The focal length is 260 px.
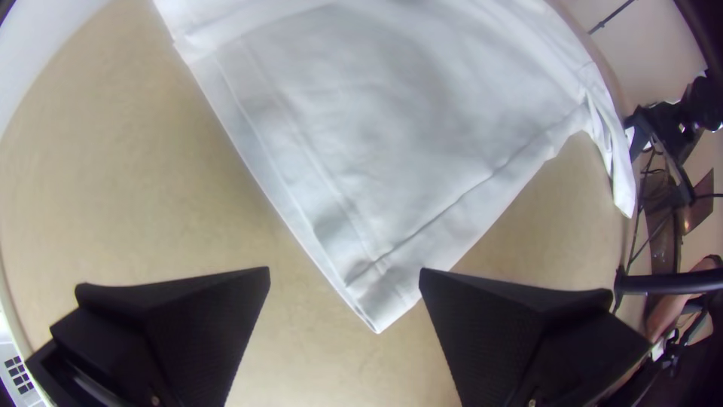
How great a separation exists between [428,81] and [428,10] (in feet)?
0.333

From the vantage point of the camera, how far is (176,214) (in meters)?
0.132

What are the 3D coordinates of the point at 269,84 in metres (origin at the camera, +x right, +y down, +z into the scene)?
(-0.048, -0.081, 0.151)

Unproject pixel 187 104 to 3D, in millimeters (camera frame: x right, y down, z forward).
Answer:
(-105, -70, 142)

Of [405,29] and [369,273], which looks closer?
[369,273]

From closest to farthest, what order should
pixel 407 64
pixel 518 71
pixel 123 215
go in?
1. pixel 123 215
2. pixel 407 64
3. pixel 518 71

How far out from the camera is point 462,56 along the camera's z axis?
181 mm

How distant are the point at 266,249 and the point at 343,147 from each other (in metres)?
0.074

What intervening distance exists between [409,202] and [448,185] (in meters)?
0.030

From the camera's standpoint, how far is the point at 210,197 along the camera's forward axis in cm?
13.7

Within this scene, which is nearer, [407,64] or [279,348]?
[279,348]

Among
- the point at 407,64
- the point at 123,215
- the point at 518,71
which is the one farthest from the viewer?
the point at 518,71

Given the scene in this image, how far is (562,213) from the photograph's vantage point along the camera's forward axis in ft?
0.589

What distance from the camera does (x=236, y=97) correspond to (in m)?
0.147

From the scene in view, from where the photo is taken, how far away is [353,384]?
13.3 cm

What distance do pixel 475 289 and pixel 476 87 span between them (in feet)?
0.587

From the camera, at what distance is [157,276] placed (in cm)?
12.4

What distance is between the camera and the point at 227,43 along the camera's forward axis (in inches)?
6.03

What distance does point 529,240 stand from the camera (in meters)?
0.167

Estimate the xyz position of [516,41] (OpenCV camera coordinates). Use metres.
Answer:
(0.207, -0.200, 0.211)

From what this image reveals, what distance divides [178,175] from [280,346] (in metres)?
0.118

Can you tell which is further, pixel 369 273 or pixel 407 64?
pixel 407 64

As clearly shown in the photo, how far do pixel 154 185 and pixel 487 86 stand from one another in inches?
10.37
